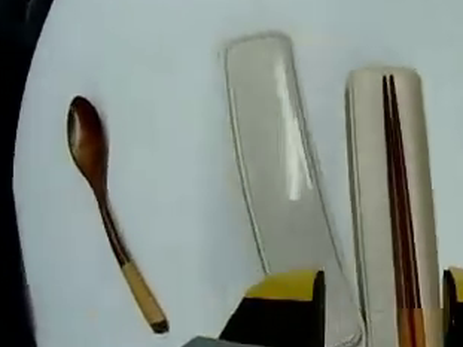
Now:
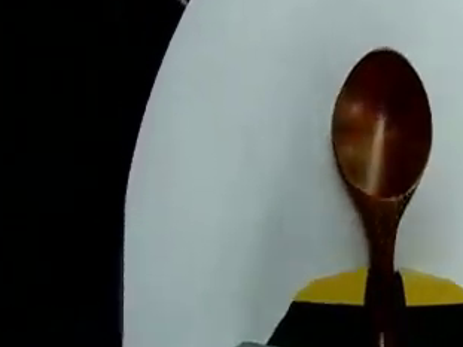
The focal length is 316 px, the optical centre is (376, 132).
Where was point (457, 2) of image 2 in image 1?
[144, 38]
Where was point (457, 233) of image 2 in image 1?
[140, 176]
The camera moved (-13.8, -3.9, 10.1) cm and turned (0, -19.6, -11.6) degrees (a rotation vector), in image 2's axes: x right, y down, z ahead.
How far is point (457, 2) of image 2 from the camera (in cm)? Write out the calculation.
In image 1: (144, 38)
Lens distortion: too large to triangulate
Estimated depth ≈ 15.2 cm
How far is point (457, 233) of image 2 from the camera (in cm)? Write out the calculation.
In image 1: (140, 176)
Lens distortion: too large to triangulate
Estimated depth ≈ 12.6 cm
